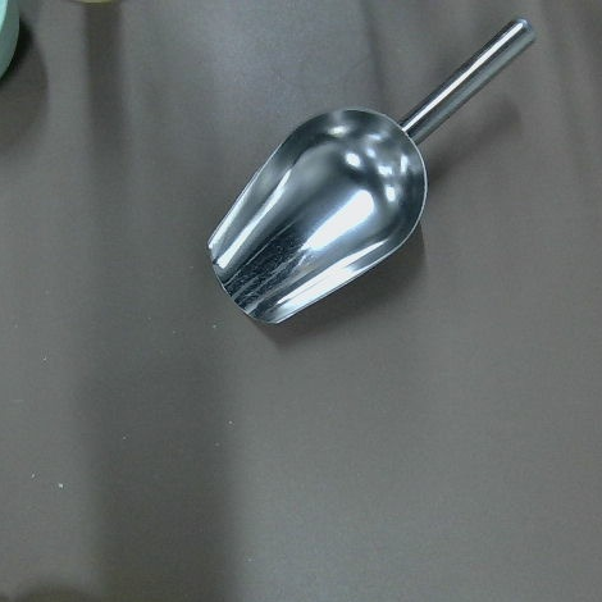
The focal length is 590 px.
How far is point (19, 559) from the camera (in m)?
0.380
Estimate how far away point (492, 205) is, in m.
0.387
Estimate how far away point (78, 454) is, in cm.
38.5
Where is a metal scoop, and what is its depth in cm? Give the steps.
Pixel: (334, 199)
Opposite edges: (331, 112), (423, 204)
Size in pixels = sqrt((423 - 331)^2 + (204 - 112)^2) = 130 px
Actual size ≈ 7.8 cm
Distance from the camera = focal length * actual size / size in pixels = 590 * 7.8 / 130 = 35.4 cm
